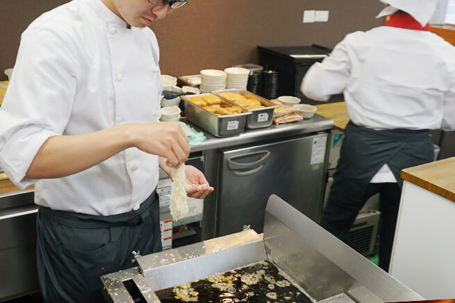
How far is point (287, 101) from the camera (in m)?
2.982
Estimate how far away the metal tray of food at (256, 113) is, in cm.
263.3
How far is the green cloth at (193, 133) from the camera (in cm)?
245.7
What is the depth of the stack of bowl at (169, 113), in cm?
257.4
